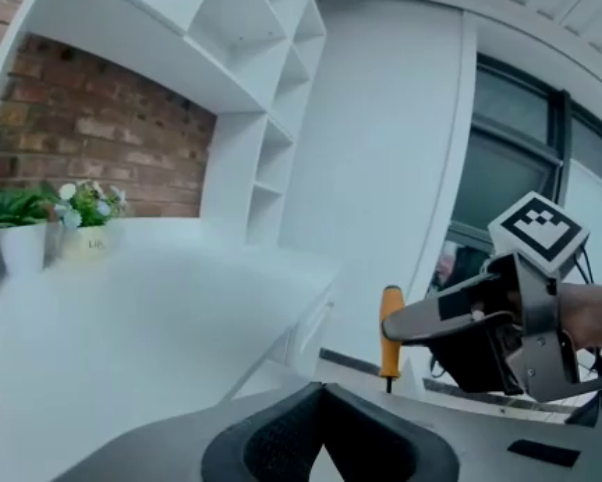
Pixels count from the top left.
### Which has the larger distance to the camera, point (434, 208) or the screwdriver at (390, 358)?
point (434, 208)

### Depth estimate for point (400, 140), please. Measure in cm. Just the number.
110.0

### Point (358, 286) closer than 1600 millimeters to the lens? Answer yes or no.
Yes.

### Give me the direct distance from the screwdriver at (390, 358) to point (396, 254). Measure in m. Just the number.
1.081

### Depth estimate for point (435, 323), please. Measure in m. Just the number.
0.138

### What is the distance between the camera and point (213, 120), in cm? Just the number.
86.4

